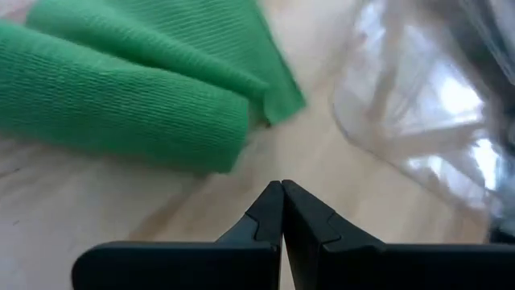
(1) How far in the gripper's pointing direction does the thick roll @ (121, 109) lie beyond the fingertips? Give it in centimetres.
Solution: 1.2 centimetres
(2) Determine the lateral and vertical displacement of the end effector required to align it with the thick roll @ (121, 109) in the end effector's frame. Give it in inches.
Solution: left: 2.7 inches, up: 1.3 inches
